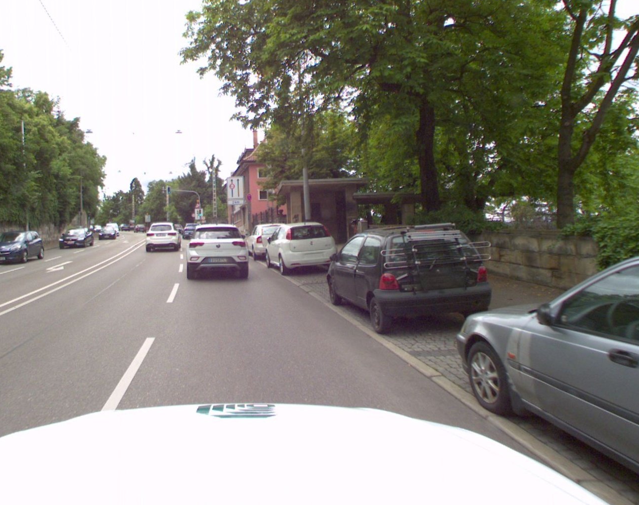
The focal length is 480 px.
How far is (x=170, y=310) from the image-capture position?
8.50m

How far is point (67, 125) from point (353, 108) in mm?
54249

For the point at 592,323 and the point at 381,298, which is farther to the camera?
the point at 381,298

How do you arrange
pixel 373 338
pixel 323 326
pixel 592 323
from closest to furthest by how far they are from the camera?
1. pixel 592 323
2. pixel 373 338
3. pixel 323 326

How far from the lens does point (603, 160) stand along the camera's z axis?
12087 millimetres

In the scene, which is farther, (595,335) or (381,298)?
(381,298)

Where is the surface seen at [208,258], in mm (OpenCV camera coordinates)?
(-2986, 157, 12432)

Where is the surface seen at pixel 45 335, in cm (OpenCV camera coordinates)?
(-397, 120, 644)

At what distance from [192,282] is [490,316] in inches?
383

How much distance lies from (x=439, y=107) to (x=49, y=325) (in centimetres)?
1158

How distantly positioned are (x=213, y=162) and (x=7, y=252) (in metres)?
57.4

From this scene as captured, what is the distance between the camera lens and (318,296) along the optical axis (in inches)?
407

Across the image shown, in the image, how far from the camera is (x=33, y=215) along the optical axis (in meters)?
31.5

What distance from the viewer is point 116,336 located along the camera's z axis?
650 centimetres

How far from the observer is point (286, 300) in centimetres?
982

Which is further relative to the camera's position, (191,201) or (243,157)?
(191,201)

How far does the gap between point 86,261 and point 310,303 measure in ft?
48.0

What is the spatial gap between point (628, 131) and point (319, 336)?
8.39 m

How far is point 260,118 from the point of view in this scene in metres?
13.8

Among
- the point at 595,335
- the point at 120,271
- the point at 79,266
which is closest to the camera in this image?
the point at 595,335

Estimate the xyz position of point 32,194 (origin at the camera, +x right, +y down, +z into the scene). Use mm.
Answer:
(-19056, -3751, 28861)

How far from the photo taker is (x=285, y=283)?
12.6m

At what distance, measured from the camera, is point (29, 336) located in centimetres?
633
